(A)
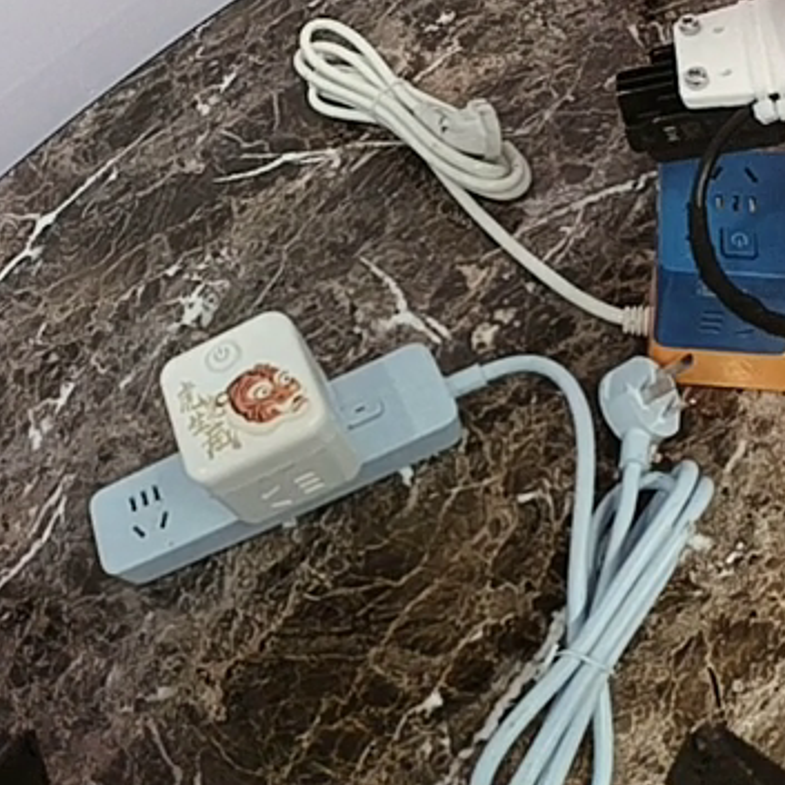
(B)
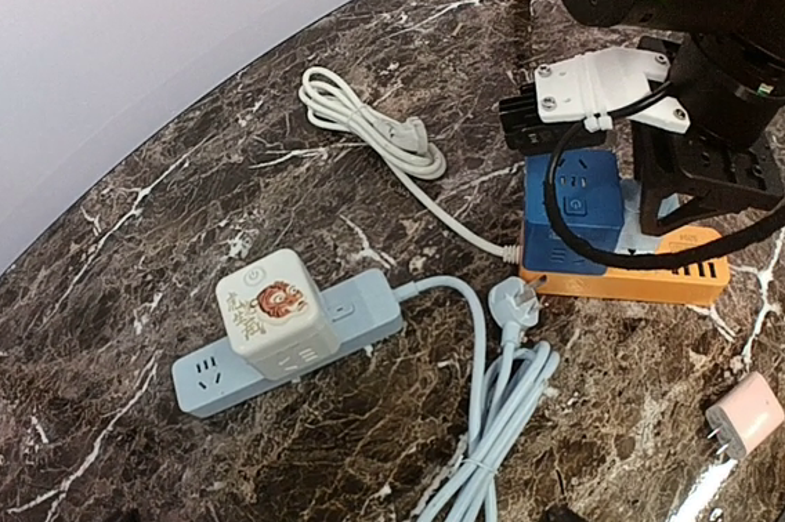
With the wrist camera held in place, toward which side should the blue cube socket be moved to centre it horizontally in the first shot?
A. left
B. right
A. left
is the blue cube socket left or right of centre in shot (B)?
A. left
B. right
B. right
